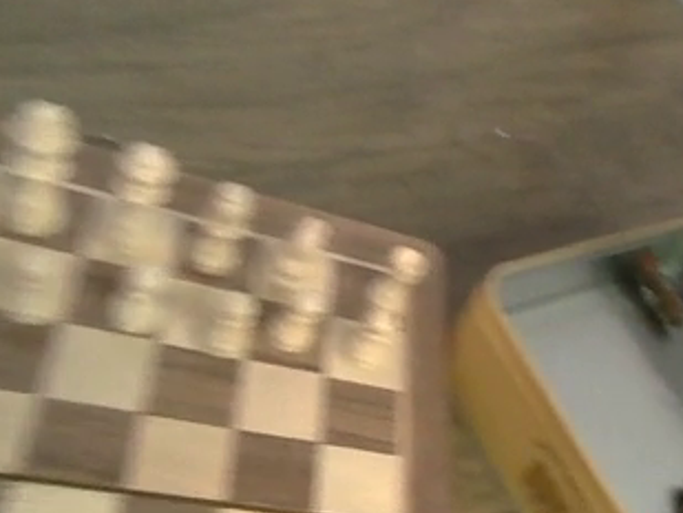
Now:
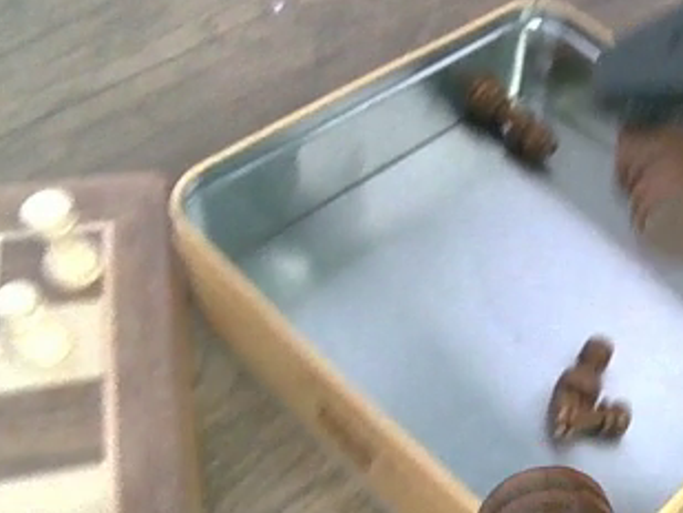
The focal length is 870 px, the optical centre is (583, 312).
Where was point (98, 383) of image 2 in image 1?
[396, 395]
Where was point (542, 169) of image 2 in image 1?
[665, 335]
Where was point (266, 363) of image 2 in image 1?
[501, 420]
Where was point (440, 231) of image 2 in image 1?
[597, 357]
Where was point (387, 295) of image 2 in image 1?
[559, 393]
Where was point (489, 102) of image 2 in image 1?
[647, 274]
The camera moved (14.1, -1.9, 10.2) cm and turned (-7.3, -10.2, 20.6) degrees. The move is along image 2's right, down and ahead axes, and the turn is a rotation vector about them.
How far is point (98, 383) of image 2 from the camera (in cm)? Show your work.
Same point in image 1: (396, 395)
Lens distortion: small
Corrected for the turn = (396, 395) rotated by (7.3, 10.2, -20.6) degrees = (572, 317)
Disparity in x = 572 − 98 = 474 px
Pixels from centre = 572 − 583 = -11 px
Depth = (focal length × move right − pixels from centre × move ahead) / disparity = (870 × 14.1 − (-11) × 10.2) / 474 = (12267 − (-112.2)) / 474 = 12379.2 / 474 = 26.1 cm
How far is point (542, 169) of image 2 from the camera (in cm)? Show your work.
Same point in image 1: (665, 335)
Lens distortion: small
Corrected for the turn = (665, 335) rotated by (7.3, 10.2, -20.6) degrees = (806, 165)
Disparity in x = 806 − 542 = 264 px
Pixels from centre = 806 − 583 = 223 px
Depth = (focal length × move right − pixels from centre × move ahead) / disparity = (870 × 14.1 − 223 × 10.2) / 264 = (12267 − 2274.6) / 264 = 9992.4 / 264 = 37.9 cm
